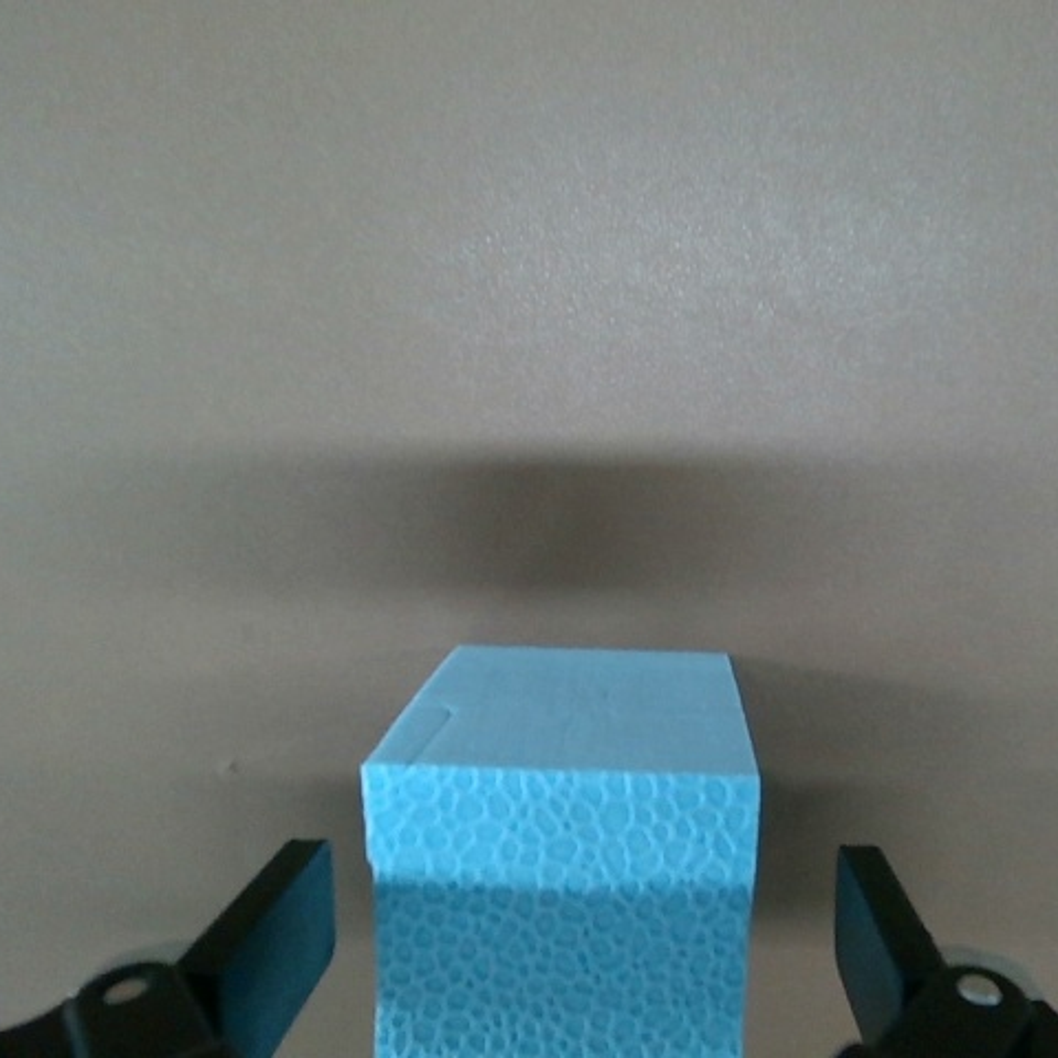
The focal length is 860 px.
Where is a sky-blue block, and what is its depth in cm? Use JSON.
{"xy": [563, 794], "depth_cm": 13.4}
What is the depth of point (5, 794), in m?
0.201
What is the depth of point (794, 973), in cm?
20.7
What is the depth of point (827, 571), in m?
0.189
